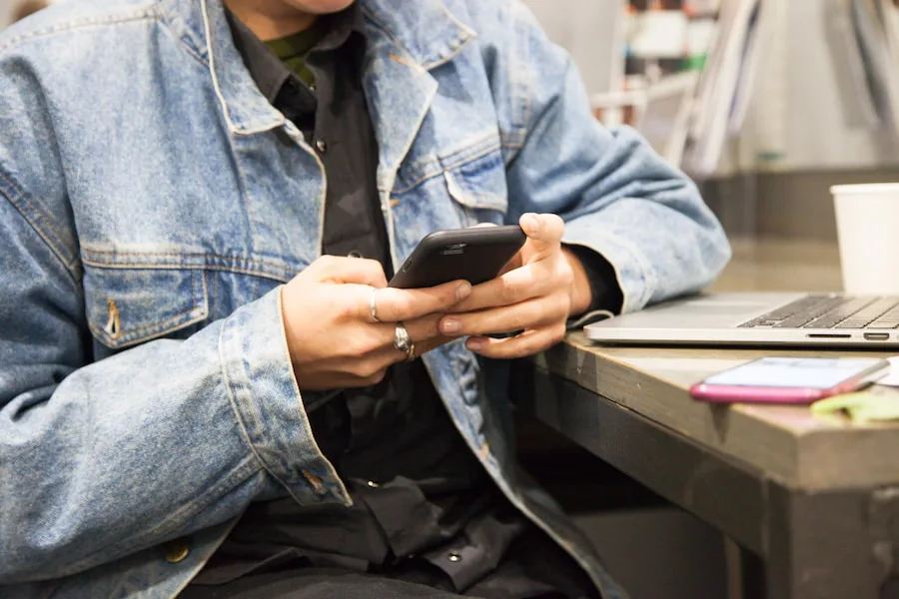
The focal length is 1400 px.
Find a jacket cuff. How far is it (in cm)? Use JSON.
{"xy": [273, 401], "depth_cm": 100.9}
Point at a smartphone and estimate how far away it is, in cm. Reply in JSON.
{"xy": [790, 379], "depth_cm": 80.4}
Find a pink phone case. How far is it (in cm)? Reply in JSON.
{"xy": [772, 391], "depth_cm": 78.4}
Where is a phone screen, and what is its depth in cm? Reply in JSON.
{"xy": [793, 371], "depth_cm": 82.9}
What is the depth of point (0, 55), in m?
1.091
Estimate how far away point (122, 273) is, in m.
1.086
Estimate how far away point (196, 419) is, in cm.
101.4
